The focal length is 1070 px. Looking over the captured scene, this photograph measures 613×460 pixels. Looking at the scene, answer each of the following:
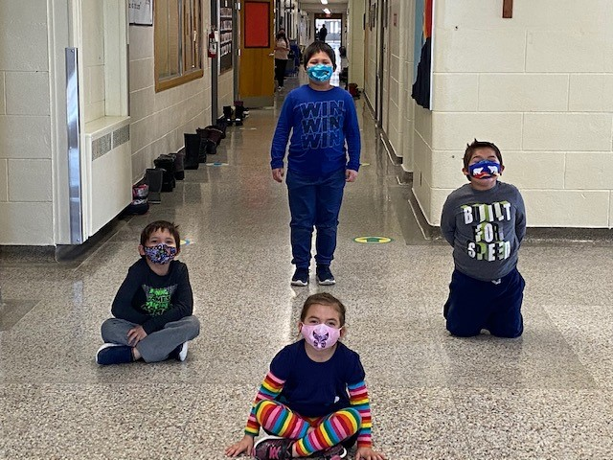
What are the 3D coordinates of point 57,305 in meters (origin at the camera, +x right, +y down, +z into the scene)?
(-1.23, 0.37, 5.29)

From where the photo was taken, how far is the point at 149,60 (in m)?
8.99

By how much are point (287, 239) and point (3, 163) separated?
1911 millimetres

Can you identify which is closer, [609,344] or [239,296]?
[609,344]

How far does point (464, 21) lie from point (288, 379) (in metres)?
3.87

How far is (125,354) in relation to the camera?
430 cm

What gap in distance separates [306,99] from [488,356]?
183 cm

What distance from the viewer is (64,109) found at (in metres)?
6.16

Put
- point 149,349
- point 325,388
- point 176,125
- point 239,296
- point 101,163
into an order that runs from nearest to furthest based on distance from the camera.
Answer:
1. point 325,388
2. point 149,349
3. point 239,296
4. point 101,163
5. point 176,125

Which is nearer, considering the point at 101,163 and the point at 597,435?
the point at 597,435

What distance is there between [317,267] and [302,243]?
0.17 m

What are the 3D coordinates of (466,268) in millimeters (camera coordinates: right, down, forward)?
(703, 170, 4680)

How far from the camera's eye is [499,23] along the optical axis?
21.9 ft

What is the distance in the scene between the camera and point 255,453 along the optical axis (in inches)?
130

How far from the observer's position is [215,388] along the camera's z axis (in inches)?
159

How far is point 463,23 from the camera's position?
6.67m

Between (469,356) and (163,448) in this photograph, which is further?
(469,356)

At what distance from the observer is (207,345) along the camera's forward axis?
462cm

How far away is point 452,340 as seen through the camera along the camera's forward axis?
4.73 meters

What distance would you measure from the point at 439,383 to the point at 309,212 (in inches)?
73.3

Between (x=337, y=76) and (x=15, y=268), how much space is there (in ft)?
89.7

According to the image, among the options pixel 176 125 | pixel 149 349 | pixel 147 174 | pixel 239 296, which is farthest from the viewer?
pixel 176 125

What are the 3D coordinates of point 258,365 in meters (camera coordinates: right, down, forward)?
(-0.20, 0.55, 4.34)
